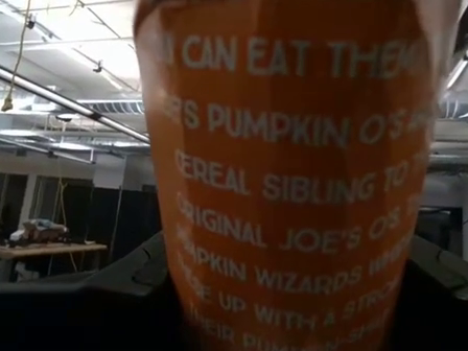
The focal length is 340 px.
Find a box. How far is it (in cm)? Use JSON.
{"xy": [293, 237], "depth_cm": 5.4}
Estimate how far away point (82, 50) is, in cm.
354.8
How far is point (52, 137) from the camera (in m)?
4.61
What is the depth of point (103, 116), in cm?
443.3
